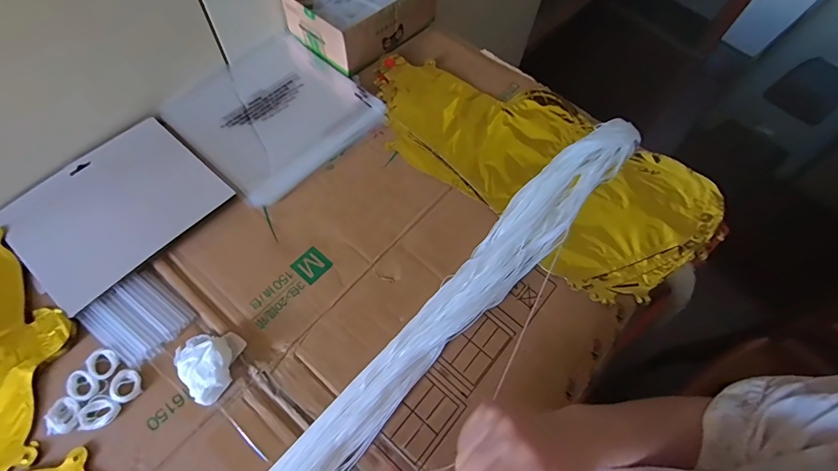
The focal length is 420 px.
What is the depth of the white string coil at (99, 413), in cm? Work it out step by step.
Endpoints: (80, 430), (113, 399)
Physical span ≈ 4.0 cm
Span in the image = √((113 - 80)² + (430 - 399)²) = 45 px
Distance = focal length · physical span / span in the image = 420 · 4.0 / 45 = 37.3 cm
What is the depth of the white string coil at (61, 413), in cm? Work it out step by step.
Endpoints: (63, 396), (63, 434)
Physical span ≈ 3.3 cm
Span in the image = 434 - 396 = 38 px
Distance = focal length · physical span / span in the image = 420 · 3.3 / 38 = 36.5 cm
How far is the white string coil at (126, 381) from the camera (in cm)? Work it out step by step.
Endpoints: (125, 368), (125, 403)
Physical span ≈ 3.2 cm
Span in the image = 403 - 368 = 35 px
Distance = focal length · physical span / span in the image = 420 · 3.2 / 35 = 38.4 cm
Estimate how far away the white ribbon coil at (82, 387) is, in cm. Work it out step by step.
Endpoints: (66, 385), (100, 385)
Physical span ≈ 3.1 cm
Span in the image = 100 - 66 = 34 px
Distance = focal length · physical span / span in the image = 420 · 3.1 / 34 = 38.3 cm
